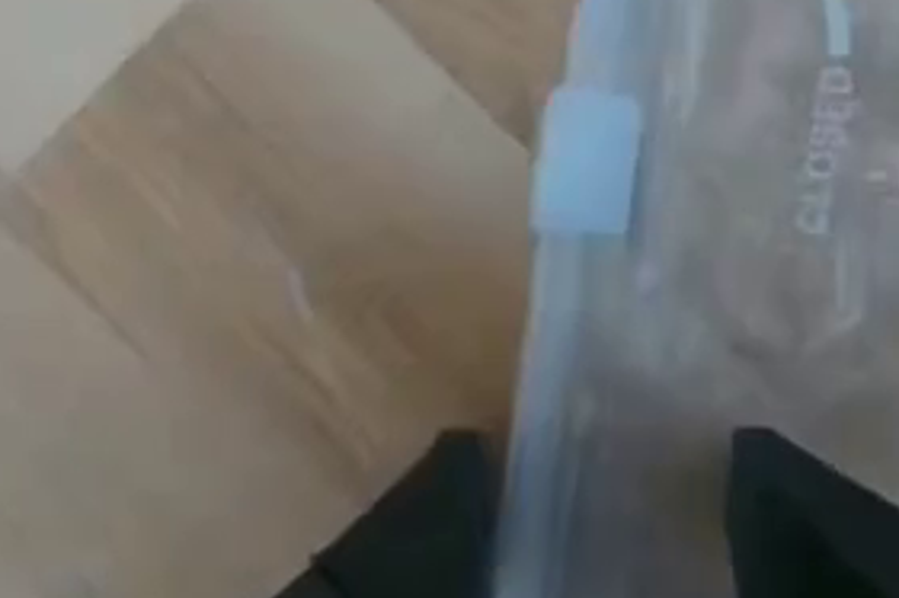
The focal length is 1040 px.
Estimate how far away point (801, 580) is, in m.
0.085
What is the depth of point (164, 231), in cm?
10.1
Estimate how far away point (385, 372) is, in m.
0.103
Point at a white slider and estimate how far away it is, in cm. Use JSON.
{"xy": [590, 158], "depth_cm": 10.3}
